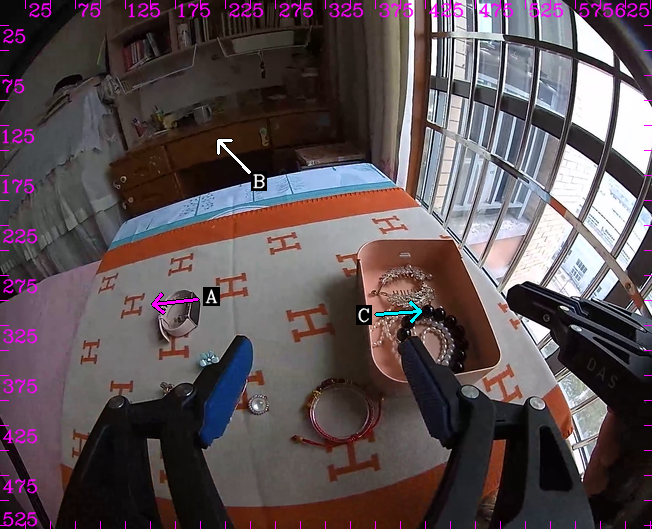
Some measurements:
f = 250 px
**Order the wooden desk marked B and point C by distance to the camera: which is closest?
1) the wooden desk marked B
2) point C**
2

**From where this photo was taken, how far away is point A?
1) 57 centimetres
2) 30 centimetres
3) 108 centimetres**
2

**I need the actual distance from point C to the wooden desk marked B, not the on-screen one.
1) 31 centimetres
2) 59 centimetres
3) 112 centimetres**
3

